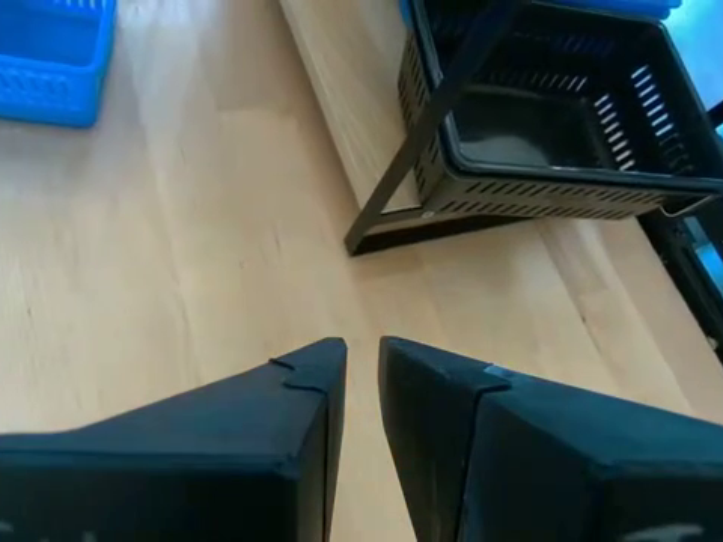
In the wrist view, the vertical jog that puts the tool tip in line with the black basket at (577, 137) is 1.3 in up.
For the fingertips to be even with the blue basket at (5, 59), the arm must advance 6.5 in.
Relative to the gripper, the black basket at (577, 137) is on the right.
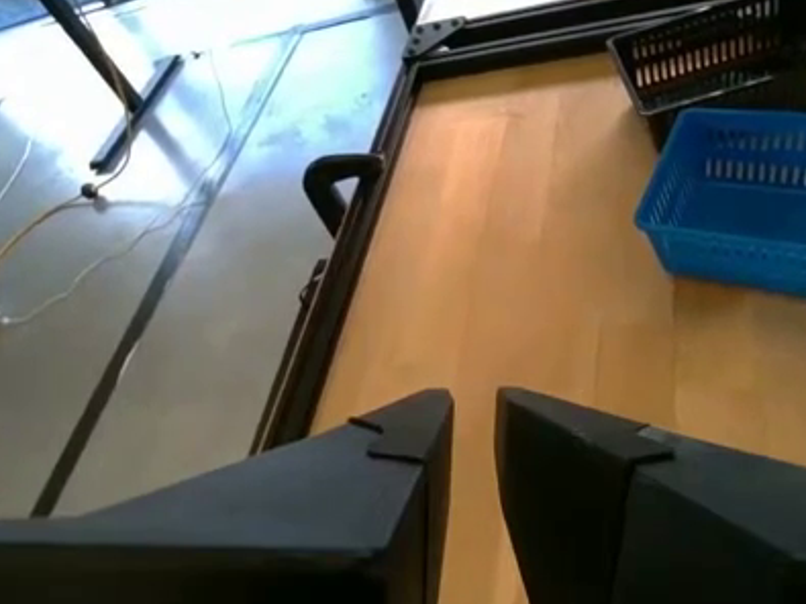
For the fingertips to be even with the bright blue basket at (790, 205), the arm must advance 14.4 in.
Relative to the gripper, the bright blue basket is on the right.
